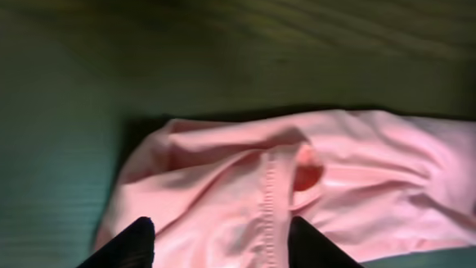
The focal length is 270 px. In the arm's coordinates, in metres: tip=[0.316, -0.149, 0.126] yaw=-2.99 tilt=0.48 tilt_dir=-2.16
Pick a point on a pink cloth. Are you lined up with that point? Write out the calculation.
Pink cloth: at (365, 171)
Spot straight below the gripper: (168, 169)
Offset right in the picture ~ 0.207 m
Offset up in the picture ~ -0.021 m
Picture right, in the arm's axes = (cos(yaw), sin(yaw)) = (cos(-2.99), sin(-2.99)) = (-0.989, -0.151)
Picture up, in the arm's axes = (-sin(yaw), cos(yaw)) = (0.151, -0.989)
Move = offset right * picture right + offset up * picture up = 0.207 * (-0.989, -0.151) + (-0.021) * (0.151, -0.989) = (-0.208, -0.010) m
Target = tip + move = (0.316, -0.149) + (-0.208, -0.010) = (0.108, -0.159) m
Length of the move = sqrt((-0.208)**2 + (-0.010)**2) = 0.208 m
Lined up (within 0.02 m)? 0.208 >= 0.02, so no
